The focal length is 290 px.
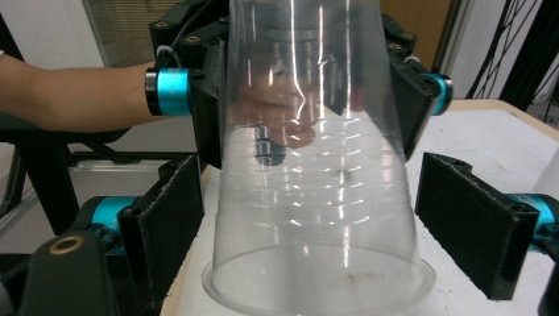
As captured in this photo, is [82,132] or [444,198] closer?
[444,198]

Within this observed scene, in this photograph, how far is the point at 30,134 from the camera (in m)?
0.39

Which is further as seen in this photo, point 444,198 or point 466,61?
point 466,61

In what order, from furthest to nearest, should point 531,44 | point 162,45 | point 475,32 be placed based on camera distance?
point 475,32
point 531,44
point 162,45

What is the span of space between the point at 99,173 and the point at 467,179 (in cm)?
180.4

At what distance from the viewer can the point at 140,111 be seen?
1.051ft

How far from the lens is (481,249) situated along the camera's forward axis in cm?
7.2

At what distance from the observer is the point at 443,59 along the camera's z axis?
1.92m

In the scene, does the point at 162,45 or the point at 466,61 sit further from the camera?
the point at 466,61

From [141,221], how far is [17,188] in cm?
162.2

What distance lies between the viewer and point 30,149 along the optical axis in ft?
1.42

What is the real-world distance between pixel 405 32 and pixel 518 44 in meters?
1.43

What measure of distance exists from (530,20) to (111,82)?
1.53m

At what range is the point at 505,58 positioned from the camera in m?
1.17

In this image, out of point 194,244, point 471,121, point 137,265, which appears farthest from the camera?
point 471,121

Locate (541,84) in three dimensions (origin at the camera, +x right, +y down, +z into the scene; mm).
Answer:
(1073, -298, 1166)

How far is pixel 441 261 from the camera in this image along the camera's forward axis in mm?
251

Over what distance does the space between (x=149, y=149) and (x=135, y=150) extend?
0.264 ft

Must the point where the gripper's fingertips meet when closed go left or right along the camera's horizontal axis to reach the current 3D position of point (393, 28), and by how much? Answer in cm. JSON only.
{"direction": "right", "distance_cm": 4.3}

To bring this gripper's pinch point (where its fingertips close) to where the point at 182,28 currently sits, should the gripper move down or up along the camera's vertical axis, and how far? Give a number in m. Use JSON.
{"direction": "up", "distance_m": 0.059}

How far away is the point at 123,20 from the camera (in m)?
1.94

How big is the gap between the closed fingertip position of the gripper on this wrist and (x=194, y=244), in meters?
0.20

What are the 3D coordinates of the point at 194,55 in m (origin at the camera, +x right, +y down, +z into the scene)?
(-0.029, -0.035, 0.098)

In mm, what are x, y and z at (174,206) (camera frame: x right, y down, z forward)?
(-29, 13, 79)

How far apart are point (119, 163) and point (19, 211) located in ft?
1.54

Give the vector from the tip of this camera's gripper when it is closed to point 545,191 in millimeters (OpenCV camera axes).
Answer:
(243, 26, 157)

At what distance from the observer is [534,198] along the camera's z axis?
7.2 centimetres
